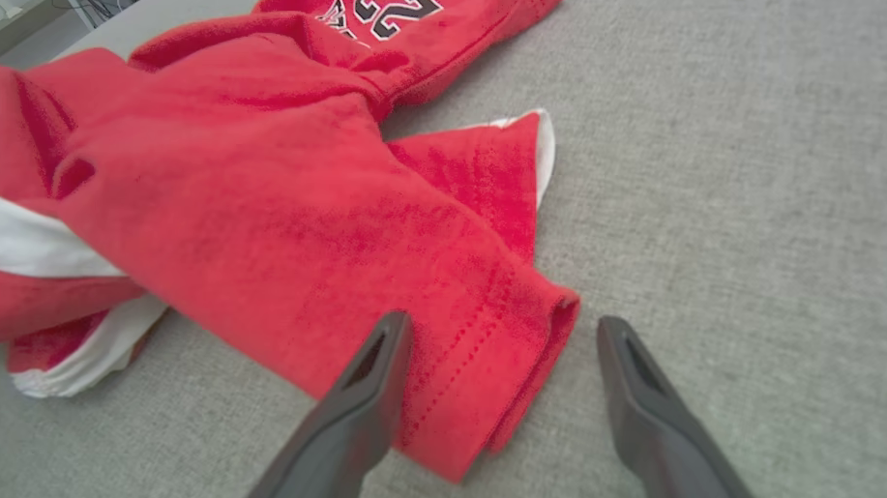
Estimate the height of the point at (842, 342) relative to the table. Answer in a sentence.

Measured up from the table, the point at (842, 342) is at 0.0cm.

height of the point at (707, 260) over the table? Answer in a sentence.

Relative to the table, the height of the point at (707, 260) is 0.0cm.

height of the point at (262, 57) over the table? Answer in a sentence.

The point at (262, 57) is 4.0cm above the table.

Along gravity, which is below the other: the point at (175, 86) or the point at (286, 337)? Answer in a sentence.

The one that's lower is the point at (286, 337).

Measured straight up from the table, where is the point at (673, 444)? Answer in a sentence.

Measured up from the table, the point at (673, 444) is at 2.0cm.

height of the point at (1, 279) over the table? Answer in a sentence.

The point at (1, 279) is 4.3cm above the table.

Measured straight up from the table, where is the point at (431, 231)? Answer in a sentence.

Relative to the table, the height of the point at (431, 231) is 1.9cm.

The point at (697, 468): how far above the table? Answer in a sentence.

The point at (697, 468) is 2.2cm above the table.

